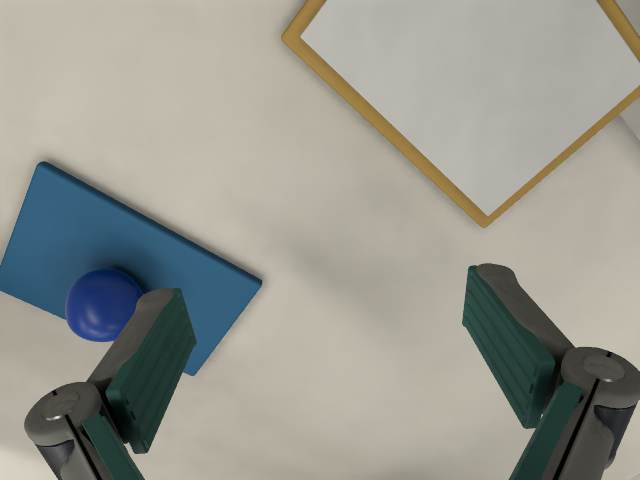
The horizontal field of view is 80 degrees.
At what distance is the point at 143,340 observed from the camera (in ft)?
0.350

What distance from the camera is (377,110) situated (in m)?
0.274

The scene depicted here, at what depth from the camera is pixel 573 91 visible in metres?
0.269

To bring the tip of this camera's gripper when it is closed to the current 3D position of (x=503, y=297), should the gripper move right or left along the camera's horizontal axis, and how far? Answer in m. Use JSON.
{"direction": "right", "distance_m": 0.051}

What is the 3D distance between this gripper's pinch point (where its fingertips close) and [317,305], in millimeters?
236

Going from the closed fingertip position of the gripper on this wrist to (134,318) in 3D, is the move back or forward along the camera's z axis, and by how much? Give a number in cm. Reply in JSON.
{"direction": "back", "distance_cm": 1.8}

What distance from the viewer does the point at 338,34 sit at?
0.826 feet

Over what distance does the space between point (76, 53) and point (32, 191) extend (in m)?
0.114

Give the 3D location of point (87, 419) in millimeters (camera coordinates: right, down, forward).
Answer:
(-51, 40, 85)

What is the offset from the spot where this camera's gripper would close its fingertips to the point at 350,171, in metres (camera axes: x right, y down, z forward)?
(0.022, -0.077, 0.172)

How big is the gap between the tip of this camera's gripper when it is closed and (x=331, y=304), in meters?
0.236

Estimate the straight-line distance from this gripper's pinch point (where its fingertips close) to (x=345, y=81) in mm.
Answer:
189

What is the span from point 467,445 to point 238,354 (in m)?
0.304

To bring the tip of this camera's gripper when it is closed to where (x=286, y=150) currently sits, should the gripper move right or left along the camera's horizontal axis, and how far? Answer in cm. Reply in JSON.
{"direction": "left", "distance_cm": 2.8}

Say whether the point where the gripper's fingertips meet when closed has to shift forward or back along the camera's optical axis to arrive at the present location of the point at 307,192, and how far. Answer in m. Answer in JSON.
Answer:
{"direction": "forward", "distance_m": 0.180}

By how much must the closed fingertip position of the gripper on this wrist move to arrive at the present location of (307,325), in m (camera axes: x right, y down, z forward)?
(-0.014, 0.062, 0.244)

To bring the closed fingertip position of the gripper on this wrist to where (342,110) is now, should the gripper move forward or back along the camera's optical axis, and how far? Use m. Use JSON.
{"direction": "forward", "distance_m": 0.150}

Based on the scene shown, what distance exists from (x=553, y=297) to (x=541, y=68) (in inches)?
8.39

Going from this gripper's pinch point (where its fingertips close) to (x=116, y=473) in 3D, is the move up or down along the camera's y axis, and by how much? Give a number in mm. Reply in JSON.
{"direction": "down", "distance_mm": 22}

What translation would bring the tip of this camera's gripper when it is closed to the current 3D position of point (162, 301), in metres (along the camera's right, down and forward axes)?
(-0.052, -0.003, -0.013)
